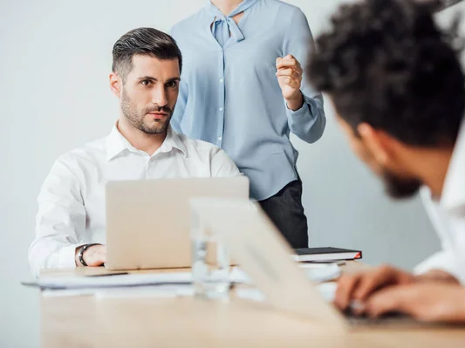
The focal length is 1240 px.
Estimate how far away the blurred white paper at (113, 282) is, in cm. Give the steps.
Edge pixels: (35, 284), (192, 278)
Real size ≈ 31.0 cm
Apparent size = √((192 − 35)² + (284 − 278)²) = 157 px
Distance = focal length × real size ÷ apparent size = 1240 × 31.0 ÷ 157 = 244.8 cm
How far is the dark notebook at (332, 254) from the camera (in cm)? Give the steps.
Edge pixels: (294, 254), (361, 254)
Real size ≈ 15.1 cm
Apparent size = 361 − 294 = 67 px
Distance = focal length × real size ÷ apparent size = 1240 × 15.1 ÷ 67 = 279.5 cm
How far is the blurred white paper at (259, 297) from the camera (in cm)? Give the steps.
Edge pixels: (236, 292), (335, 292)
Real size ≈ 18.4 cm
Apparent size = 335 − 236 = 99 px
Distance = focal length × real size ÷ apparent size = 1240 × 18.4 ÷ 99 = 230.5 cm
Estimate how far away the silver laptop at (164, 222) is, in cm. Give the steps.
Edge pixels: (106, 204), (248, 197)
Real size ≈ 30.1 cm
Apparent size = √((248 − 106)² + (204 − 197)²) = 142 px
Distance = focal length × real size ÷ apparent size = 1240 × 30.1 ÷ 142 = 262.8 cm
